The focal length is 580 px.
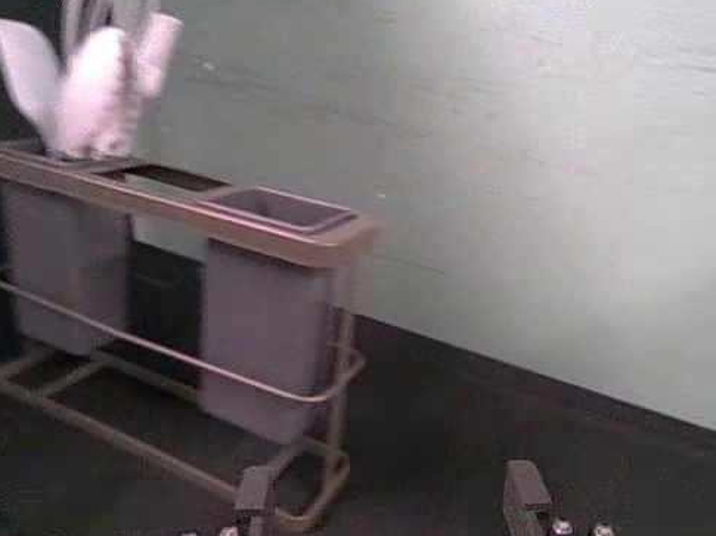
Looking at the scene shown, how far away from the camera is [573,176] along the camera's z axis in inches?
28.72

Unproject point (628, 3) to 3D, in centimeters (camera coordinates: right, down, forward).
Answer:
(30.3, -29.7, 65.2)

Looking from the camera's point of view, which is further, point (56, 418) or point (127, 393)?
point (127, 393)

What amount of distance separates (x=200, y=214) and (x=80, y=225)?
100mm

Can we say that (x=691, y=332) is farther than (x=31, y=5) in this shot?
No

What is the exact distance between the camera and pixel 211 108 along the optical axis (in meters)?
0.928

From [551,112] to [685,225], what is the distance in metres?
0.208

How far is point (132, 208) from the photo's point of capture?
288mm

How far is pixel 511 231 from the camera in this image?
2.567ft

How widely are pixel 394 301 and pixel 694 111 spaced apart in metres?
0.460

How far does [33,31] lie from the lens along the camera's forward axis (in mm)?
347

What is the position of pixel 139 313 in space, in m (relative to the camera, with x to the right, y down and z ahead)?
(-0.192, 0.040, 0.506)

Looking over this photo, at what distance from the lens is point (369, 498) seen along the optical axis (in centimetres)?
34.3

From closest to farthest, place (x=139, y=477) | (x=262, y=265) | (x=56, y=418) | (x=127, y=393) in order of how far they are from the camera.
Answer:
(x=262, y=265) < (x=139, y=477) < (x=56, y=418) < (x=127, y=393)

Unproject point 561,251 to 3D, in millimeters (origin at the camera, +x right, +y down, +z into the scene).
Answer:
(266, -21, 763)

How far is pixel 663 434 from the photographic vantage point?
0.442m

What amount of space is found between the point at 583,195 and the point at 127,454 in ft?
1.991

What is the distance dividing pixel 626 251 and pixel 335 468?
530 mm

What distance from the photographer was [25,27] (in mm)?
343

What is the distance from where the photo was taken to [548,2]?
0.685m

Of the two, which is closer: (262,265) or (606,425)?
(262,265)

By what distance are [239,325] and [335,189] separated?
0.604 metres

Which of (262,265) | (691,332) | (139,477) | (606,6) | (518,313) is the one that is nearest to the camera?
(262,265)
